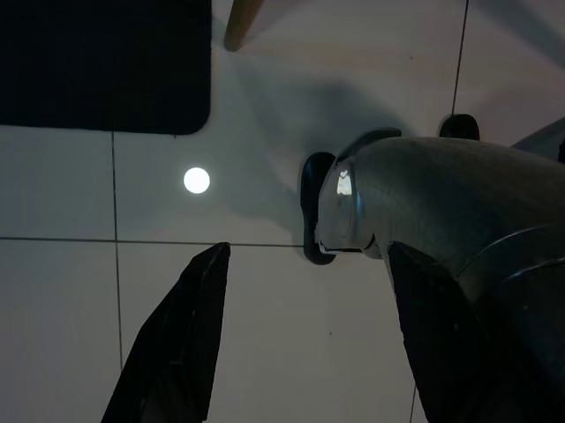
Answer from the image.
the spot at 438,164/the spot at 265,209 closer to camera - the spot at 438,164
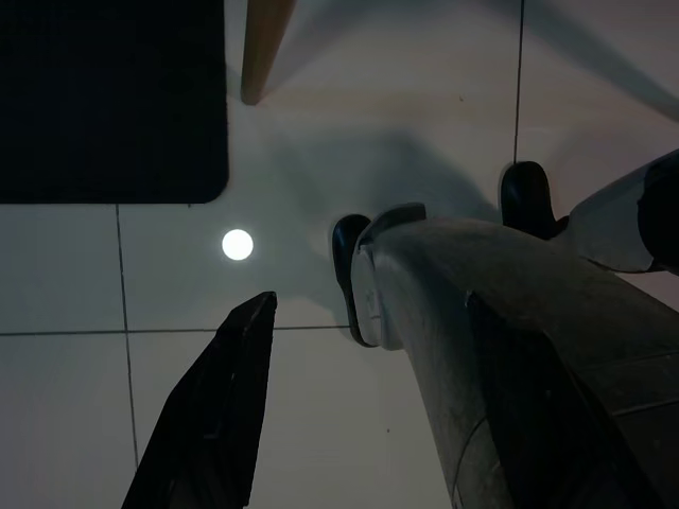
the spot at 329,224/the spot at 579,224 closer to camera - the spot at 579,224
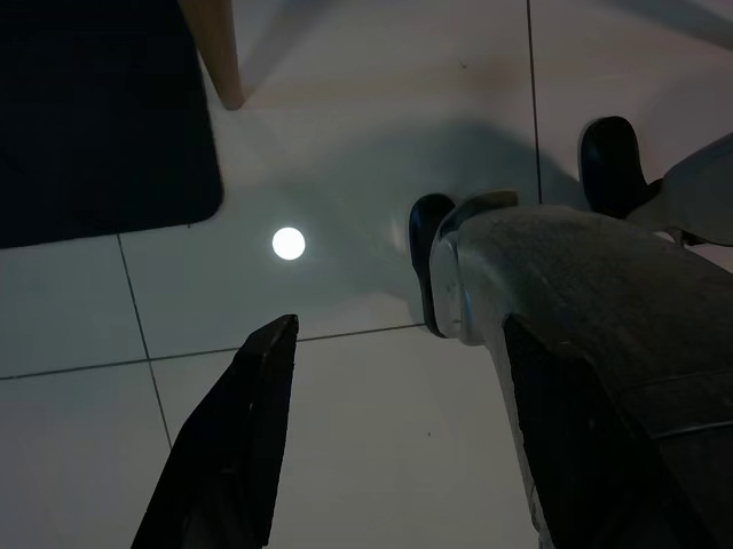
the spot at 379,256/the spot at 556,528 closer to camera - the spot at 556,528
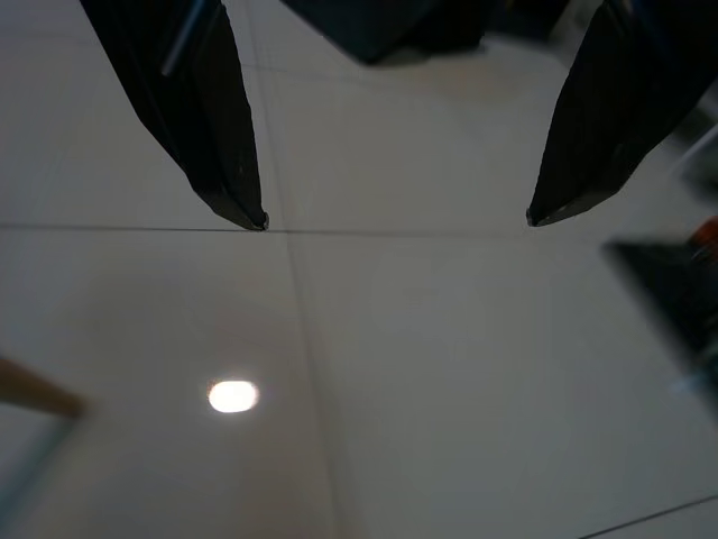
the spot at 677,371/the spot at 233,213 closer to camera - the spot at 233,213
